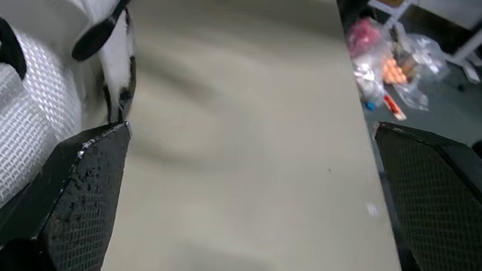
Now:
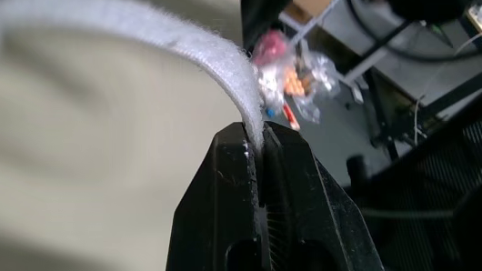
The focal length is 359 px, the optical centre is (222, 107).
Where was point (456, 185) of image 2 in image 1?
out of view
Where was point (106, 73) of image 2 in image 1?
[225, 79]
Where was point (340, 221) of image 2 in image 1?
on the gripper
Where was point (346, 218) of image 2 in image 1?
on the gripper
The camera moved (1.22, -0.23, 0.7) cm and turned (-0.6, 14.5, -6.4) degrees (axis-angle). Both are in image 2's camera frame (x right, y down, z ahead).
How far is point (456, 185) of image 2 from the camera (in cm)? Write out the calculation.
Match in image 1: out of view, so can't triangulate
Estimated depth ≈ 46.1 cm
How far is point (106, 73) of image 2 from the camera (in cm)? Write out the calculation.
Match in image 1: (225, 79)
Lens distortion: small
Corrected for the turn = (225, 79) rotated by (0.6, -14.5, 6.4) degrees = (136, 70)
Disparity in x = 136 - 106 = 30 px
Pixels from centre = 136 - 222 = -86 px
Depth = (focal length × move right - pixels from centre × move ahead) / disparity = (359 × 1.22 - (-86) × 0.7) / 30 = (437.98 - (-60.2)) / 30 = 498.18 / 30 = 16.6 cm
